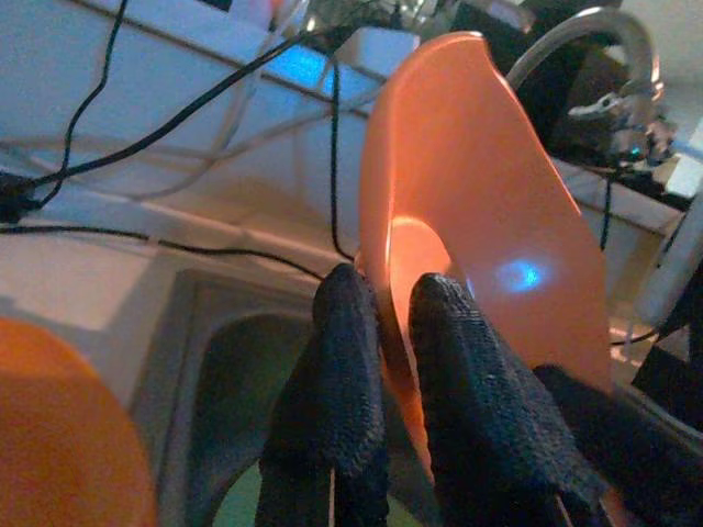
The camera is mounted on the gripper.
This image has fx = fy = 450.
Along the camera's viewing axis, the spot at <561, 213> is 9.3 in out.
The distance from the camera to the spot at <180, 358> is 11.9 in.
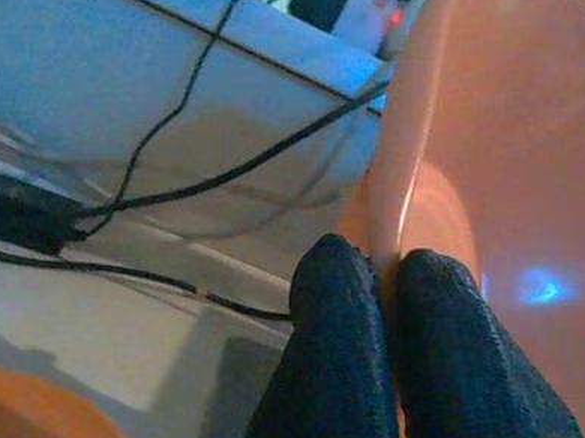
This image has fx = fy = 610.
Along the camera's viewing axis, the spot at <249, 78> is 18.9 in out.
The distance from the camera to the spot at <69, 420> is 10.2 in.
